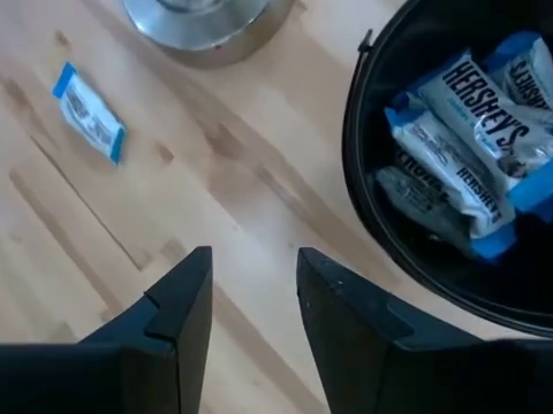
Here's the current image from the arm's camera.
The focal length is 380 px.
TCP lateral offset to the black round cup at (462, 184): right 0.103 m
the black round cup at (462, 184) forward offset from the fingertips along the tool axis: 0.077 m
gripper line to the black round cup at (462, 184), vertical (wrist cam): up 0.001 m
